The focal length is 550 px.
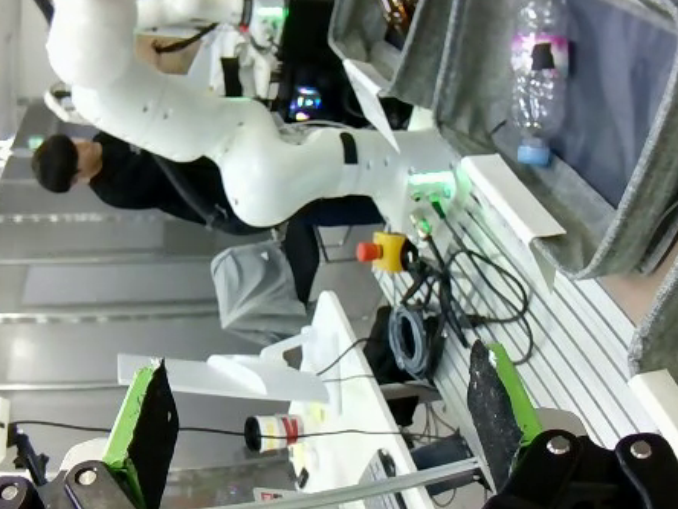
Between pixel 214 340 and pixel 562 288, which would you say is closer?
pixel 562 288

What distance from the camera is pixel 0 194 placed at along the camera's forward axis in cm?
409.8

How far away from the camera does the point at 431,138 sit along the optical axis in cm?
94.9

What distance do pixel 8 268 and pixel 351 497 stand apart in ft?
12.171

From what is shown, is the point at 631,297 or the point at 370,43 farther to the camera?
the point at 370,43

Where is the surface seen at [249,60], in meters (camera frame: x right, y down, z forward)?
(-0.336, -0.741, 2.009)

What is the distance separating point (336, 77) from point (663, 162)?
1.883 meters

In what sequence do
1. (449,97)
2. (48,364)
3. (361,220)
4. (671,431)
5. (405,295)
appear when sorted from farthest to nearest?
(48,364) → (361,220) → (405,295) → (449,97) → (671,431)

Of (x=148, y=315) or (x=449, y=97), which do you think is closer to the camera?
(x=449, y=97)

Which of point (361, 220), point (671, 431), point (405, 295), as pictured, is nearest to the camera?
point (671, 431)

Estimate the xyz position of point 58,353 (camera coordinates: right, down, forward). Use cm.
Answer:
(-180.9, 65.9, 324.5)

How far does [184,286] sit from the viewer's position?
4.067m

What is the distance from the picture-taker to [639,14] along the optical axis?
39.8 cm

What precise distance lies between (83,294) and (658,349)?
3.921m

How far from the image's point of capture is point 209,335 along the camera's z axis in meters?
3.781

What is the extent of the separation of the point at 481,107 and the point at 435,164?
35.5cm

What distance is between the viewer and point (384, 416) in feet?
3.125

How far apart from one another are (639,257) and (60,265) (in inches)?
161.52

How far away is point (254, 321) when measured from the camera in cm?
312.5

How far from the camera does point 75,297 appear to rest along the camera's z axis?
3.636 metres

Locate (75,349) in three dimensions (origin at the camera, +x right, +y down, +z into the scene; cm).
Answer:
(-172.1, 63.5, 332.5)

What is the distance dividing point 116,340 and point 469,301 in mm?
3139

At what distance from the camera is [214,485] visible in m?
2.942
